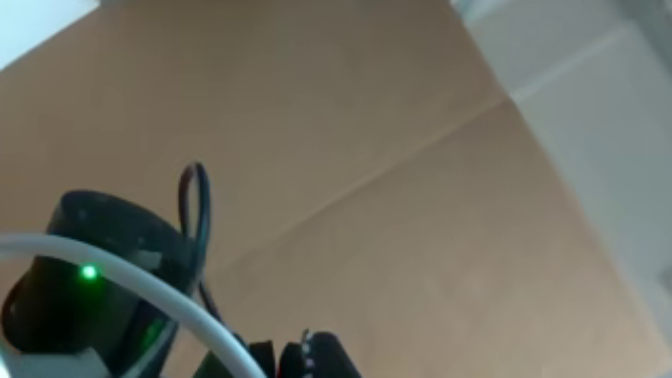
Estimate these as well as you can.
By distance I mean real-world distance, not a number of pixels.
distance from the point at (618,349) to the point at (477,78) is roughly 39.4 cm
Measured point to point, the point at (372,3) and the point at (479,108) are 20.1 cm apart.
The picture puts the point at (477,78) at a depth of 92.0 cm.
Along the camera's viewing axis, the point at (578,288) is 93.1 cm out.
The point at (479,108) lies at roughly 92.2 cm from the camera.
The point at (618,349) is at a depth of 93.2 cm.
